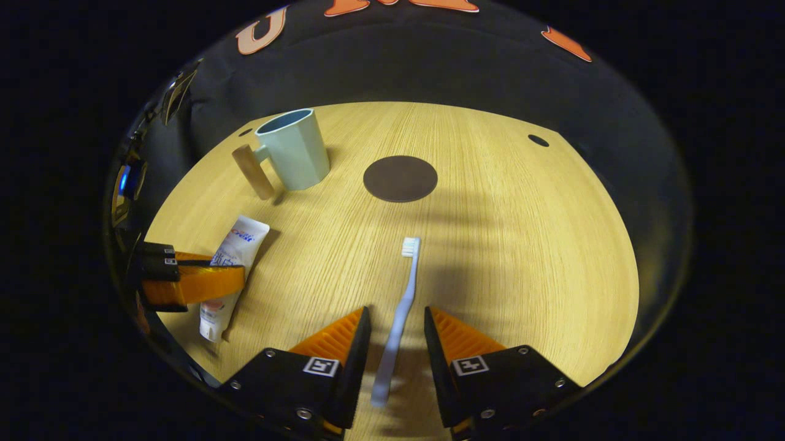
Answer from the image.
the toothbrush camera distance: 168 millimetres
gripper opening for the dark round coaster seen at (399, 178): 88 millimetres
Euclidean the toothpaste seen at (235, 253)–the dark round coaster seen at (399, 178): 204 millimetres
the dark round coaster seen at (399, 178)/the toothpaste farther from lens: the dark round coaster
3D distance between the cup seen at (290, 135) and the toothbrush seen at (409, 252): 179 millimetres
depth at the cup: 162 millimetres
